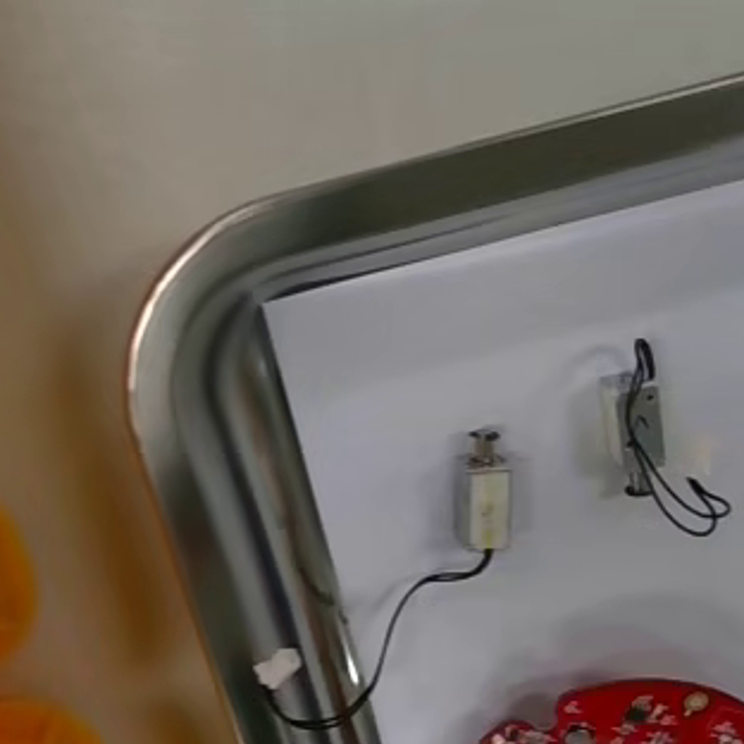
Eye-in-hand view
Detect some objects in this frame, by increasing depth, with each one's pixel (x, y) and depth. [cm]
small motor with wire: [485, 473]; 21.3 cm
small motor with wire: [633, 406]; 22.1 cm
black wire: [346, 714]; 23.0 cm
black wire: [711, 509]; 23.1 cm

